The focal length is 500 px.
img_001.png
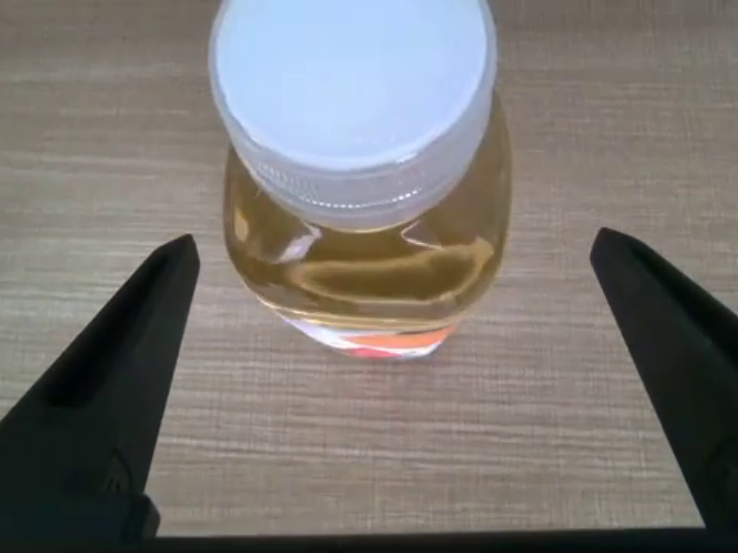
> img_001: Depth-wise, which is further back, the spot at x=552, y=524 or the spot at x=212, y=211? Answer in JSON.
{"estimate": "spot at x=212, y=211"}
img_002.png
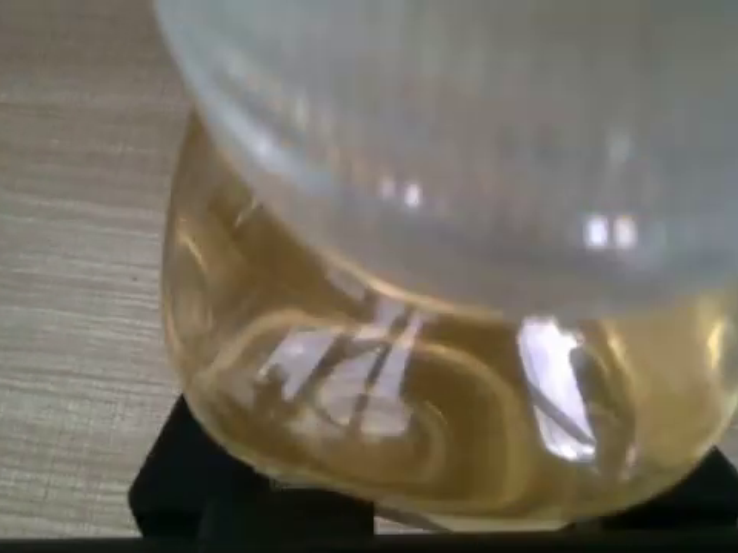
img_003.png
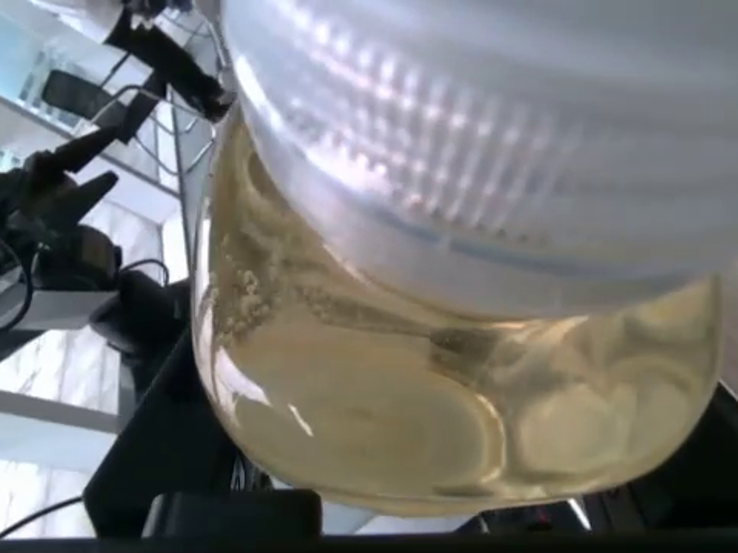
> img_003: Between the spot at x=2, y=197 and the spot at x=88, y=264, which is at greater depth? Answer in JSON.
{"estimate": "spot at x=88, y=264"}
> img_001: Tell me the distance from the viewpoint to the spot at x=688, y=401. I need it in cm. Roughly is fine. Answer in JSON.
{"estimate_cm": 9}
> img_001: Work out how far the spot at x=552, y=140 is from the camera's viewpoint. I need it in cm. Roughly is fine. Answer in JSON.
{"estimate_cm": 25}
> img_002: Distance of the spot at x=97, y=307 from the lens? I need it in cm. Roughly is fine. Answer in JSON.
{"estimate_cm": 19}
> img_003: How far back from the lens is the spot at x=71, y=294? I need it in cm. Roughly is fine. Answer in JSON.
{"estimate_cm": 48}
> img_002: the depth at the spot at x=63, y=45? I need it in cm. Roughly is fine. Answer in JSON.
{"estimate_cm": 24}
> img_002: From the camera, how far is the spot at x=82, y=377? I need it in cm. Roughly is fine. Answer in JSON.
{"estimate_cm": 18}
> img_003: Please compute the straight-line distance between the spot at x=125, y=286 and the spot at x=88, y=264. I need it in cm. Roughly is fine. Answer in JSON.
{"estimate_cm": 5}
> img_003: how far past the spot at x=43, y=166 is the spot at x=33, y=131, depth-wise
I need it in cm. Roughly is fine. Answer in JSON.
{"estimate_cm": 189}
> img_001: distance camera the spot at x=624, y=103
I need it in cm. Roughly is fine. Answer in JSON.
{"estimate_cm": 25}
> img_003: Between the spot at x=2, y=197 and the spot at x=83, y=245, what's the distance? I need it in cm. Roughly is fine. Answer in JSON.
{"estimate_cm": 9}
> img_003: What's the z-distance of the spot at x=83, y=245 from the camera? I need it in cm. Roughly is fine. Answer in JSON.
{"estimate_cm": 49}
